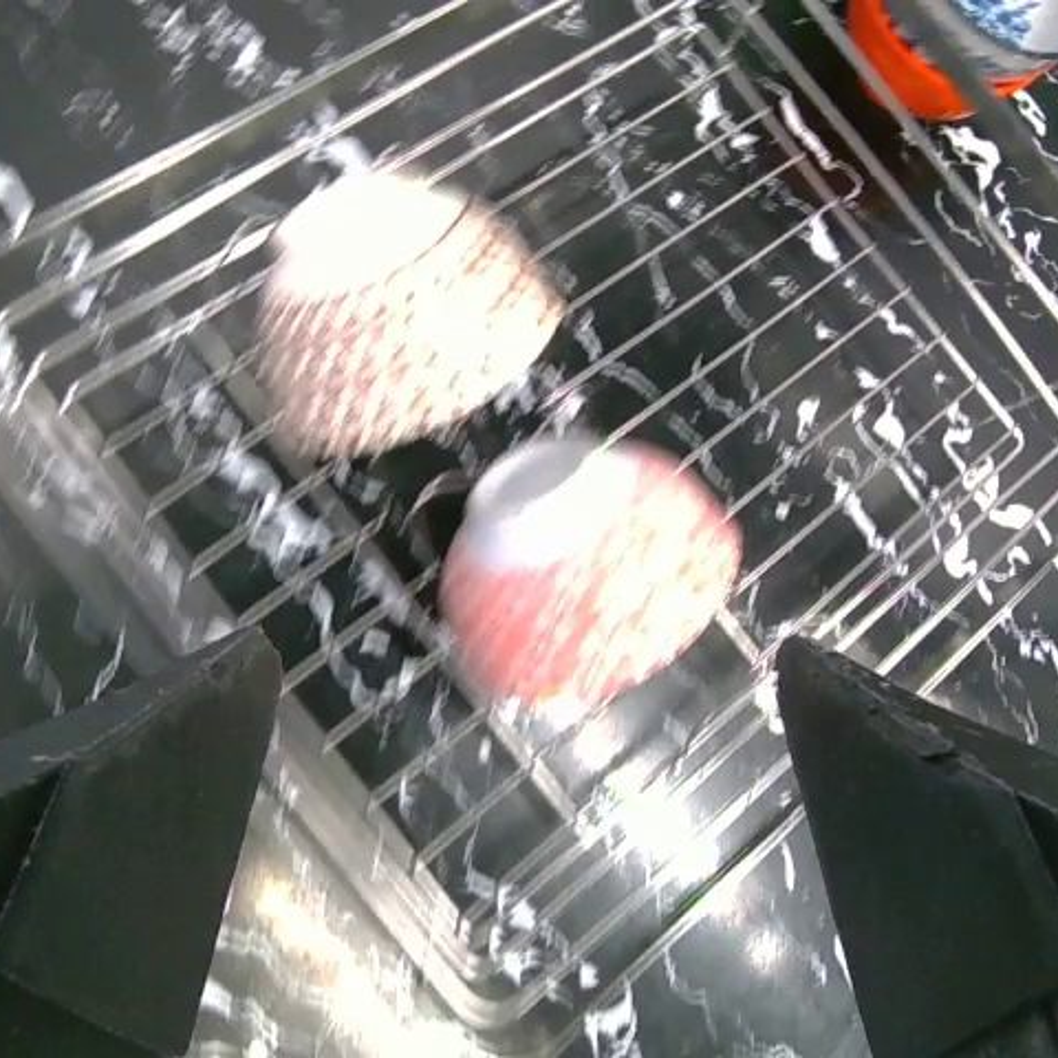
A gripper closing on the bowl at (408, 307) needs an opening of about 10.1 centimetres.
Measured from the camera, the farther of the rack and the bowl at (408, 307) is the rack.
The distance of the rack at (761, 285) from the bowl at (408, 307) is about 24.8 centimetres.
